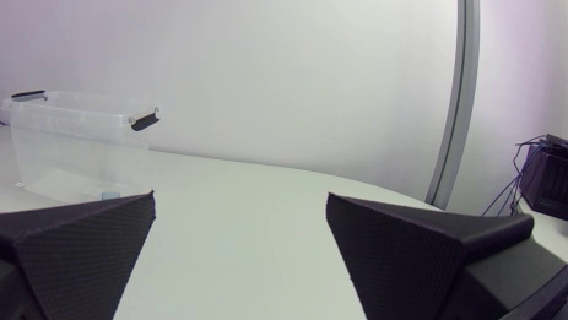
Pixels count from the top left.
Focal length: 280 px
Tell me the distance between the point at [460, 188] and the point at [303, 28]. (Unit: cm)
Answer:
Close to 86.5 centimeters.
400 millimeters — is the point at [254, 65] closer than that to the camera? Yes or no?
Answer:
No.
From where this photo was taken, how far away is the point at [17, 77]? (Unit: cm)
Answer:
Estimated at 61.0 centimeters.
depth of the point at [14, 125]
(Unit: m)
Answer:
Somewhere near 0.311 meters.
